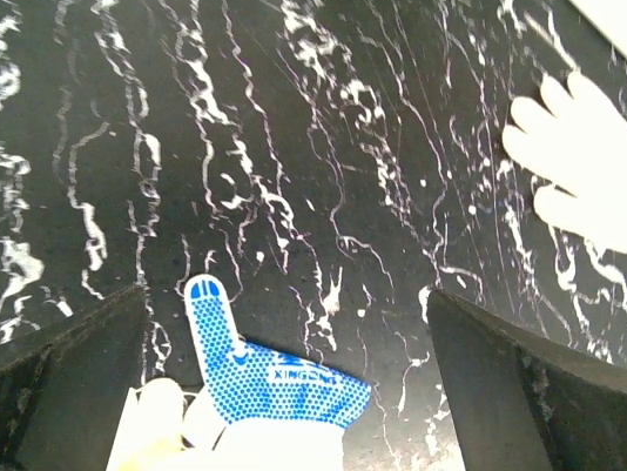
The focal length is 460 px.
- Distance, point x=69, y=458 to point x=592, y=120 in millimetres?
= 501
- What depth would a depth sensor at the camera report for point x=356, y=187 in millimetres?
= 389
- With point x=472, y=430 as zero, what's the depth of point x=296, y=139 in millimetres?
= 272
- Is point x=288, y=66 farther from the camera than point x=69, y=458? (Y/N)
= Y.
- What distance separates point x=600, y=313 from the camera in millimetres?
= 408
- Camera distance of point x=592, y=120 in millimetres?
= 450
